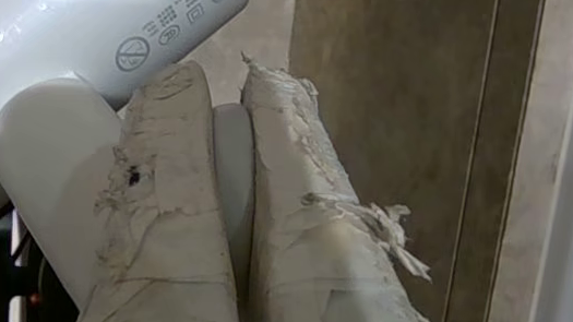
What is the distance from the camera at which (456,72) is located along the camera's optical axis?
70.8cm

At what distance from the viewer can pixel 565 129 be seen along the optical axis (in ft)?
2.073

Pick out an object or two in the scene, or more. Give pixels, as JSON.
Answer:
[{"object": "hair dryer", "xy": [9, 30]}]

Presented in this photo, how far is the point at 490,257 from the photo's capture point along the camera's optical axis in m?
0.659

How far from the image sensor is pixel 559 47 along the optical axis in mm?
611

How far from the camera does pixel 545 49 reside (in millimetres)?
609

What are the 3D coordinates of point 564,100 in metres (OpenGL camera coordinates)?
(0.227, 0.051, -0.625)

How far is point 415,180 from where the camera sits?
781 mm

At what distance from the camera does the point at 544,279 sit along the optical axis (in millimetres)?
661

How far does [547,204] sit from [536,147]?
0.172 feet

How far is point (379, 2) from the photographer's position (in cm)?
85.7

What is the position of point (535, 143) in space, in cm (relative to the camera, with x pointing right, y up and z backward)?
(20.4, 1.6, -62.9)
